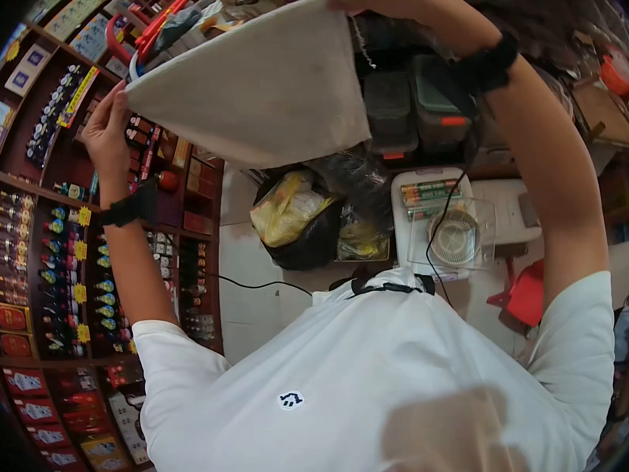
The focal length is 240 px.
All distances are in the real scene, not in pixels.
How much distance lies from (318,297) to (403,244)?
18.63 inches

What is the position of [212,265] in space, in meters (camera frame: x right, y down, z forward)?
(-0.858, 0.250, 1.886)

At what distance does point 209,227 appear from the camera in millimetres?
1977

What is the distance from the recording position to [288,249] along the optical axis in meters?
1.178

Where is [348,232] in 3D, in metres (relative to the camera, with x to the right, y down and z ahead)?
(0.162, -0.015, 1.146)

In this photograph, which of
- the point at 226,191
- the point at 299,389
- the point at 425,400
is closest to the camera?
the point at 425,400

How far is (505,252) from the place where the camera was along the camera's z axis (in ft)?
3.844

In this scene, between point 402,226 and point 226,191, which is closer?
point 402,226

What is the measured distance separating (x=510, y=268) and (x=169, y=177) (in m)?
2.415

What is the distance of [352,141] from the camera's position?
45.8 centimetres

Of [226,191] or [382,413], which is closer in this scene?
[382,413]

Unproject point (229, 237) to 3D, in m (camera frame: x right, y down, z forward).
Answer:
(-0.693, 0.014, 1.885)

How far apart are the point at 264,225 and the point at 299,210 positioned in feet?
0.622

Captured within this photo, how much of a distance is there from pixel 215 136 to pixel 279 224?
0.717 m

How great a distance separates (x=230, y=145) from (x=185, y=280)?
64.38 inches

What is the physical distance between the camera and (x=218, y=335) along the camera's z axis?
6.090 ft

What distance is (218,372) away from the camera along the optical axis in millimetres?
288

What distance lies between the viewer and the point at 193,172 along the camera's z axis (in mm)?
1784

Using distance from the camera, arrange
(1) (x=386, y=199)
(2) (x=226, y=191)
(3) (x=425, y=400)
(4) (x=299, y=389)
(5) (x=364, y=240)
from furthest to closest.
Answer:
(2) (x=226, y=191) > (5) (x=364, y=240) > (1) (x=386, y=199) > (4) (x=299, y=389) > (3) (x=425, y=400)

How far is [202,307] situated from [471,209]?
2010 mm

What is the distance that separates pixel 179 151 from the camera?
5.277ft

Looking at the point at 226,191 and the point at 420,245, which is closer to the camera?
the point at 420,245

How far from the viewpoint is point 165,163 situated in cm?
151.8
